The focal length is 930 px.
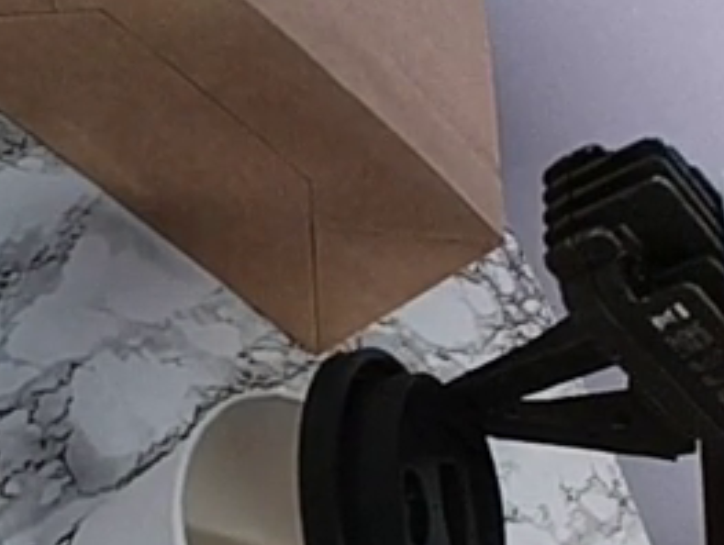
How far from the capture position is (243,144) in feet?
1.262

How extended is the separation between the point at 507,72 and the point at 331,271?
0.390 metres

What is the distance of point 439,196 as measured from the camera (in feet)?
1.277

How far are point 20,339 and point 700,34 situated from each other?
53.9 cm

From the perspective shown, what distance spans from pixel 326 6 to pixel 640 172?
10.38 inches

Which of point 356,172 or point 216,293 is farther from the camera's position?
point 216,293

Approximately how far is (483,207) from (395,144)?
51 mm

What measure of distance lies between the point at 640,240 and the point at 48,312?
0.889 ft

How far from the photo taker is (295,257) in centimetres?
42.0

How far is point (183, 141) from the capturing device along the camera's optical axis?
38.7cm

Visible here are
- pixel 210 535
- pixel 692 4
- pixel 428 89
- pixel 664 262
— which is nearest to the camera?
pixel 664 262

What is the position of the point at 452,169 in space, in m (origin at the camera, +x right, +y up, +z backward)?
(0.039, 0.044, -0.396)

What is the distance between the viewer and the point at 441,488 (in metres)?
0.244

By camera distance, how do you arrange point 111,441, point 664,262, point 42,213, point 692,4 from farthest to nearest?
point 692,4, point 42,213, point 111,441, point 664,262

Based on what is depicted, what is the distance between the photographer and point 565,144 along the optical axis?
73.2cm

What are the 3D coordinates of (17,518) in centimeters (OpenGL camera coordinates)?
(-12.2, -8.6, -30.5)

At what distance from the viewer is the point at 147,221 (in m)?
0.418

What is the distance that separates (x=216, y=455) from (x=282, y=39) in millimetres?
179

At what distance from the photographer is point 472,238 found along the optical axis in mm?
400

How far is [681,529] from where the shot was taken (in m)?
0.668

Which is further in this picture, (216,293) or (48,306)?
(216,293)

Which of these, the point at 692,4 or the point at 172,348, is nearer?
the point at 172,348

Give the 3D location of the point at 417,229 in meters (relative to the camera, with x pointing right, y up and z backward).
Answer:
(0.024, 0.018, -0.401)
